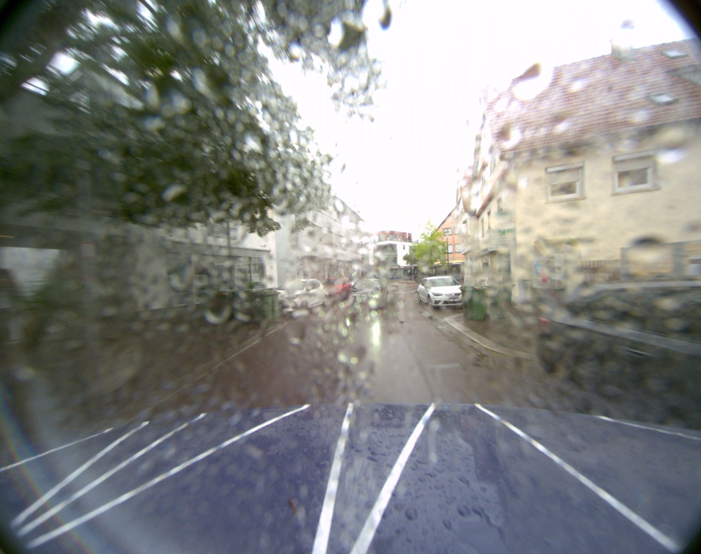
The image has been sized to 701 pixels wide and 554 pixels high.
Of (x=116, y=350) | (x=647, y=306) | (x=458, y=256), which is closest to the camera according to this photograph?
(x=647, y=306)

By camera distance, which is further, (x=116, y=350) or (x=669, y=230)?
(x=669, y=230)

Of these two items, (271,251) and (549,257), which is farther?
(271,251)

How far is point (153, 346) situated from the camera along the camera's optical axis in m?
6.06

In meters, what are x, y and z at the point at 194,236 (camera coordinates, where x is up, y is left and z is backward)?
(1.89, 6.90, -10.78)

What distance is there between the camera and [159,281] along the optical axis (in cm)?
947

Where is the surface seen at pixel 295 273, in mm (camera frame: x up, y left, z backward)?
(474, 4498, -19554)

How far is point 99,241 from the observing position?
8.55 metres

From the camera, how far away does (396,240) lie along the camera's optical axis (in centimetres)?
6437

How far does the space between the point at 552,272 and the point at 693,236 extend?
13.8ft

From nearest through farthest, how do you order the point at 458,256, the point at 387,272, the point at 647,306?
the point at 647,306, the point at 458,256, the point at 387,272

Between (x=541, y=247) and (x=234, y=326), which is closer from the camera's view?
(x=234, y=326)

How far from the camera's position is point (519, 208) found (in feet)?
31.0

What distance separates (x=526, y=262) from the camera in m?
9.45

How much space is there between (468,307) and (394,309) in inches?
188

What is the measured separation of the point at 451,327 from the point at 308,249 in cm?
1380

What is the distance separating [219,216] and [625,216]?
1324 centimetres

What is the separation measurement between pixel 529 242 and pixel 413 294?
12.3m

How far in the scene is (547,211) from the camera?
9.11 metres

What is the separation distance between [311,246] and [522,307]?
14.1m

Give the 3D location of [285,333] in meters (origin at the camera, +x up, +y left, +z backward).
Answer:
(-1.62, 2.00, -7.44)

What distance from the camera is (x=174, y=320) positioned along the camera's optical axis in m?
9.67

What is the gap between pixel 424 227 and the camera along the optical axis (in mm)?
22569
